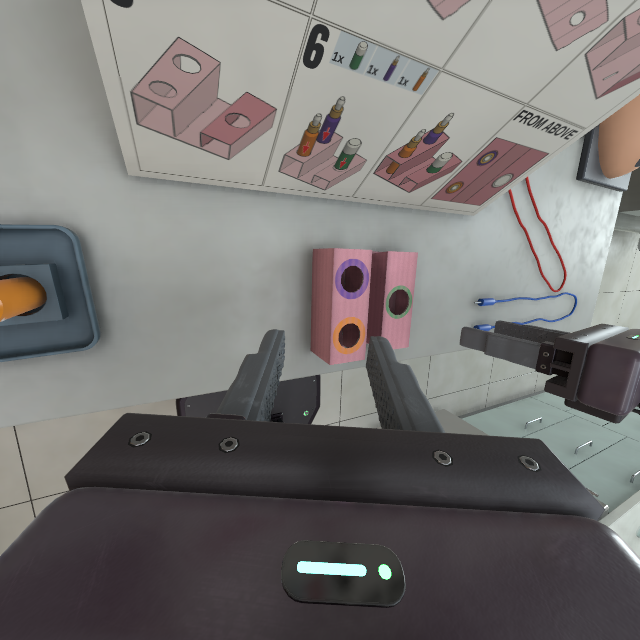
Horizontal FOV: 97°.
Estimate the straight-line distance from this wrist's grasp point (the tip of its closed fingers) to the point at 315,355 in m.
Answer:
0.19

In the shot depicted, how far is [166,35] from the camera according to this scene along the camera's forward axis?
0.504 ft

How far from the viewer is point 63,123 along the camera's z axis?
21.3cm

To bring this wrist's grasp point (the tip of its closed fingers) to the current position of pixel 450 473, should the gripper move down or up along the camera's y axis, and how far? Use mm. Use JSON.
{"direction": "down", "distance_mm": 18}

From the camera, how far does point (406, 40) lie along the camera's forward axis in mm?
179

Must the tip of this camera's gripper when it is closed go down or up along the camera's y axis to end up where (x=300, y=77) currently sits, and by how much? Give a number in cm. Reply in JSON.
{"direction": "up", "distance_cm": 17.6}

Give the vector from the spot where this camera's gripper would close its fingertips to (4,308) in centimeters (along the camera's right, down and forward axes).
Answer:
(-19.3, -2.3, 0.7)

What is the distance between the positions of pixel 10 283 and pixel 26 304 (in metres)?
0.02

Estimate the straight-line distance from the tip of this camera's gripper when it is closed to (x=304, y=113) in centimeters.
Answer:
17.7

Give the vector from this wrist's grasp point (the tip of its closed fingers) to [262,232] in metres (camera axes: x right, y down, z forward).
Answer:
(-0.063, -0.106, 0.129)

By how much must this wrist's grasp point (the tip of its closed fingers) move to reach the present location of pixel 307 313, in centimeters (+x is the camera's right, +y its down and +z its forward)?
(-1.8, -2.4, 17.1)

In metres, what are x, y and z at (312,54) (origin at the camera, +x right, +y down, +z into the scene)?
(-0.005, -0.165, 0.176)

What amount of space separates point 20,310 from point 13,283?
0.063ft

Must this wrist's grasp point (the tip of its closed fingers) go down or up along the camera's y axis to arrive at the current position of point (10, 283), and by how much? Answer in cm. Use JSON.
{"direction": "up", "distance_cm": 4.1}

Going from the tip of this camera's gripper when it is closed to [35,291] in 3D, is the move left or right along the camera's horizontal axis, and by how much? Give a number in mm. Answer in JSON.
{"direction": "left", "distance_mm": 212}

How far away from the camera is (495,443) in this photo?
0.238 feet

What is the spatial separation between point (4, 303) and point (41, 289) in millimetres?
54

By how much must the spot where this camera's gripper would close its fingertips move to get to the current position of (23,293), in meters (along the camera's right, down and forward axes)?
(-0.205, -0.034, 0.029)

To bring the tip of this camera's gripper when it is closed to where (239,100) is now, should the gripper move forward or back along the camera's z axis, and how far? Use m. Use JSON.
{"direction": "forward", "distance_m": 0.030}

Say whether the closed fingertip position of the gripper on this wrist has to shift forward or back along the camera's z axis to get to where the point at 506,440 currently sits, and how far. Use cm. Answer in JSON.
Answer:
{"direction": "back", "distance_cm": 8.9}
